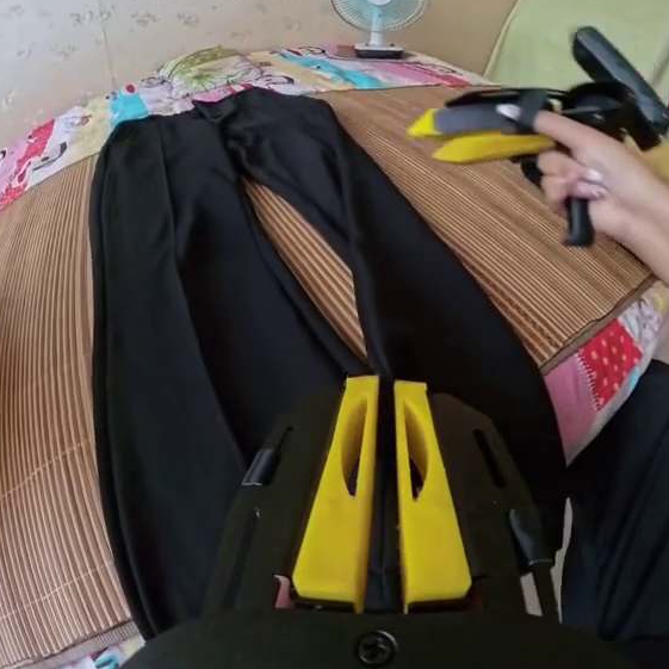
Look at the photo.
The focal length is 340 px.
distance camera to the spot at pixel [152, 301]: 29.6 centimetres
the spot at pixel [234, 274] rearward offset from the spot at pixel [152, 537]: 14.3 centimetres
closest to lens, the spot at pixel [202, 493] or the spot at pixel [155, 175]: the spot at pixel [202, 493]
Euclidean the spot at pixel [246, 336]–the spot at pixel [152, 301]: 10.8 centimetres
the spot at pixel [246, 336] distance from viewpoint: 27.2 centimetres
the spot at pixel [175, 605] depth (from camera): 14.7 centimetres
